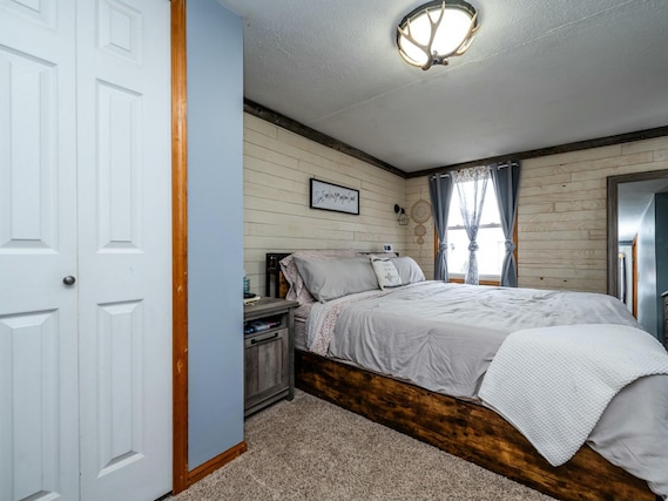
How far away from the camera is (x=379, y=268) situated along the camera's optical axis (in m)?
3.14

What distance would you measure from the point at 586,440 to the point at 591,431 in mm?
69

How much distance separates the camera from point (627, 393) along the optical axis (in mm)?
1181

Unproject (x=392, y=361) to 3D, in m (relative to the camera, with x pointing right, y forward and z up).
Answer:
(0.38, 1.93, -0.71)

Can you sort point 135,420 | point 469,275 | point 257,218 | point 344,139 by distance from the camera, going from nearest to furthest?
point 135,420 → point 257,218 → point 344,139 → point 469,275

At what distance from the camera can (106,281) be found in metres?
1.26

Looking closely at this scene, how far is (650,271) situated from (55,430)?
511cm

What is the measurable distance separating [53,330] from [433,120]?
3.28m

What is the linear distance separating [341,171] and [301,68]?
1.60 metres

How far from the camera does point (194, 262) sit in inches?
59.0

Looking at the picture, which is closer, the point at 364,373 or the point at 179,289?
the point at 179,289

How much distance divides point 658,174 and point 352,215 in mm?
3371

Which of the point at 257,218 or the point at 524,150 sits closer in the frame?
the point at 257,218

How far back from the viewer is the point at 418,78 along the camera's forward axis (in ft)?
7.81

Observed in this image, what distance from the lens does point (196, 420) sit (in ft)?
4.93

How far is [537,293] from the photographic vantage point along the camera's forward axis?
2789 millimetres

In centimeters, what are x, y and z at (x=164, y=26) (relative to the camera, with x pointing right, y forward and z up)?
(-78, 143, 104)

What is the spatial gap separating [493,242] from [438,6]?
3.46 m

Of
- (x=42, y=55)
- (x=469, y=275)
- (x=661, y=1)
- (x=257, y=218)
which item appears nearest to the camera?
(x=42, y=55)

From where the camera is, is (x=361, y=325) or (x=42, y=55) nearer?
(x=42, y=55)

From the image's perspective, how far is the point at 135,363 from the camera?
1325 mm

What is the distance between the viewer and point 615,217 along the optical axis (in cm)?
340

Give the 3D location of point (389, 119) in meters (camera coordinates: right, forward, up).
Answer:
(0.58, 3.13, 1.36)
